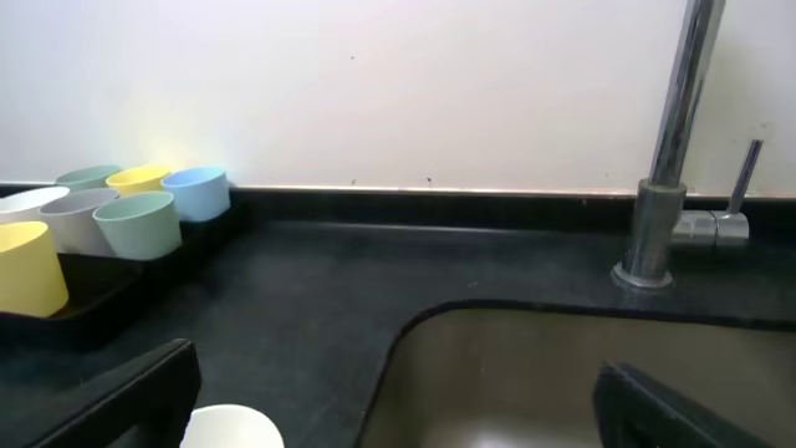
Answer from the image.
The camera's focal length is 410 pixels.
To make more packing room between the gripper and the faucet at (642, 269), which direction should the faucet be pushed, as seen from the camera, right or left?
right
Would a person facing the camera see the faucet to the left of the white cup at (225, 424)?
yes
Suppose a lens blur is added that grows stronger with distance from the camera. Which of the white cup at (225, 424) or the mint cup at (137, 219) would be more blurred?
the mint cup
The white cup at (225, 424) would end up on which side, right or left, if the picture were turned through 180°?
right
